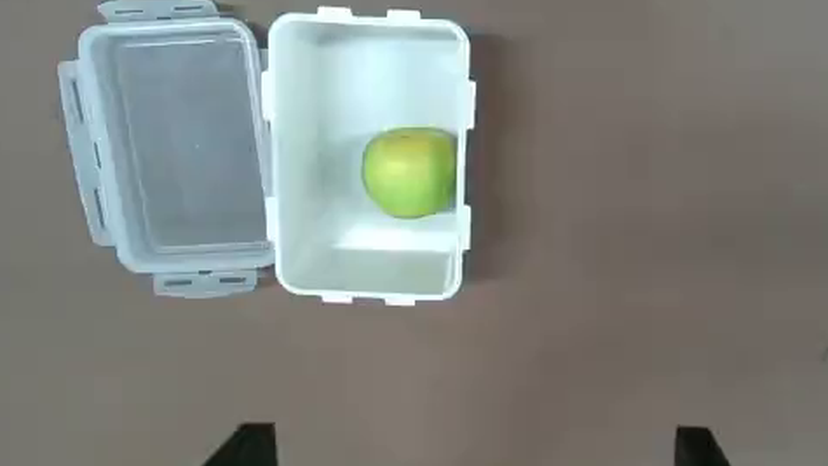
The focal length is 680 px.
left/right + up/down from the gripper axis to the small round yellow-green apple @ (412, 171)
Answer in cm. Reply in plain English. You'd move 8 cm left and 4 cm up.
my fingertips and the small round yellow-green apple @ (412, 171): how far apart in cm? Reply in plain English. Approximately 38 cm.
